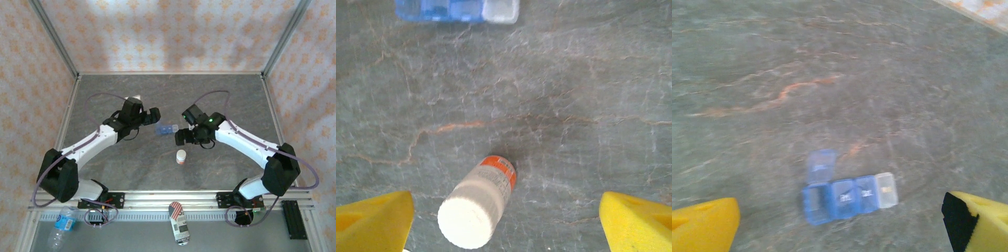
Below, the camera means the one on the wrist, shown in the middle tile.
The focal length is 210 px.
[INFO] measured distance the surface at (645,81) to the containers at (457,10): 17.1 cm
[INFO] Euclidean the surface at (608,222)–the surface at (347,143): 30.0 cm
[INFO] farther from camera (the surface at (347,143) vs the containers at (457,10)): the surface at (347,143)
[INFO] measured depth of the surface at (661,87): 16.9 cm
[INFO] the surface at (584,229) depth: 20.5 cm
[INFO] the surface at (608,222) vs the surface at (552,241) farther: the surface at (552,241)
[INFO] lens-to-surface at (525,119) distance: 20.0 cm
